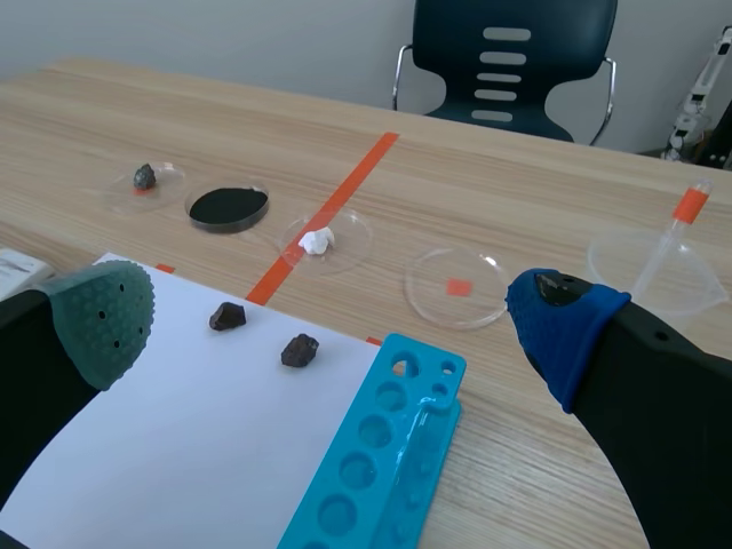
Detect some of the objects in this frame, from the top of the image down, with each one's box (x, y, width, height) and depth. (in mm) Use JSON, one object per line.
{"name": "dark blue chair", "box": [392, 0, 226, 145], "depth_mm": 1130}
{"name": "clear petri dish", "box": [102, 162, 86, 53], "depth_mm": 505}
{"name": "dark brown rock", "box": [134, 164, 23, 27], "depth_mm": 504}
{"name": "plastic pipette", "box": [630, 180, 83, 122], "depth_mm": 280}
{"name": "black powder dish", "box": [185, 185, 84, 48], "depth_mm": 482}
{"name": "clear petri dish", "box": [279, 208, 94, 68], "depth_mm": 454}
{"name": "white crumpled piece", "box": [299, 226, 35, 29], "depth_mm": 426}
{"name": "clear petri dish", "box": [404, 247, 106, 82], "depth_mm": 402}
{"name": "white paper sheet", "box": [0, 268, 377, 281], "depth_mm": 307}
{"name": "dark brown rock", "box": [209, 302, 37, 29], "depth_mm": 362}
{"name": "dark brown rock", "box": [281, 334, 38, 34], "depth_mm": 335}
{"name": "blue plastic tube rack", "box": [278, 334, 188, 215], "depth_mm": 214}

